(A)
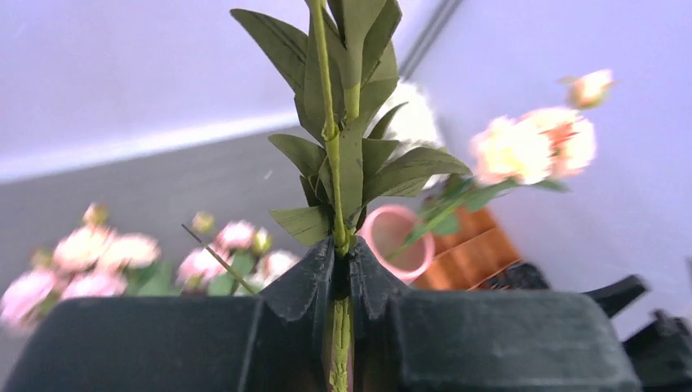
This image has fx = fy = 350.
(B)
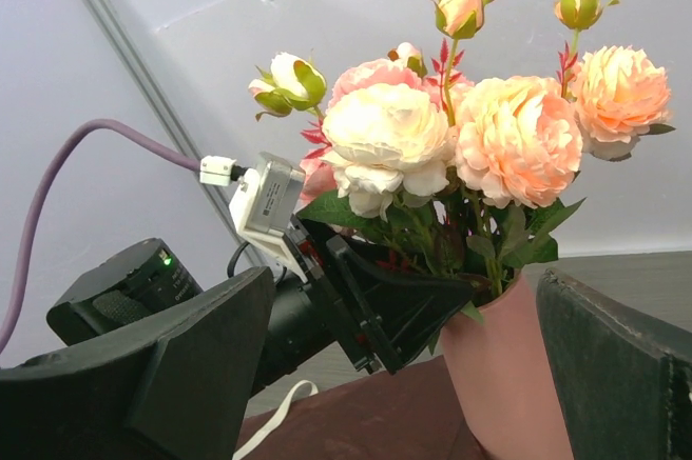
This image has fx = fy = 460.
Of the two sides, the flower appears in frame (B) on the right.
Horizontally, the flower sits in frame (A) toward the left.
